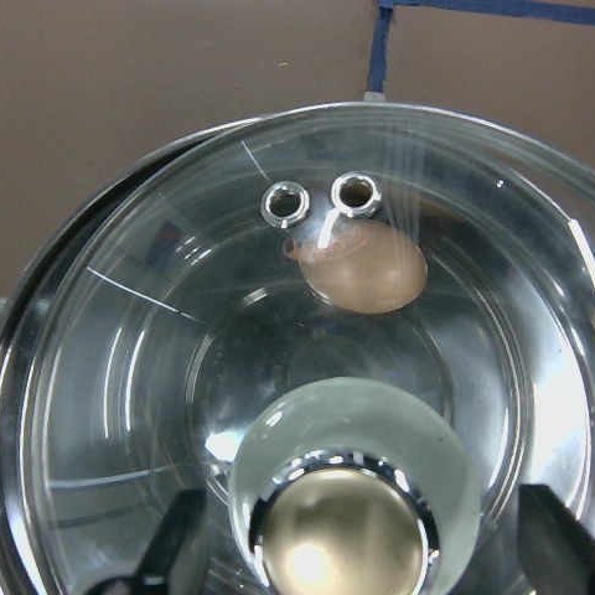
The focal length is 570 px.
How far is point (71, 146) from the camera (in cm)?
32.9
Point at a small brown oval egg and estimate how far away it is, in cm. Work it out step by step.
Position in the image: (367, 269)
Edges: (324, 297), (408, 237)
Size in pixels = √((408 − 324)² + (297 − 237)²) = 103 px
True size ≈ 4.8 cm
Depth = focal length × true size ÷ size in pixels = 570 × 4.8 ÷ 103 = 26.6 cm
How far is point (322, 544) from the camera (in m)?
0.131
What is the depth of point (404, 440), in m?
0.149
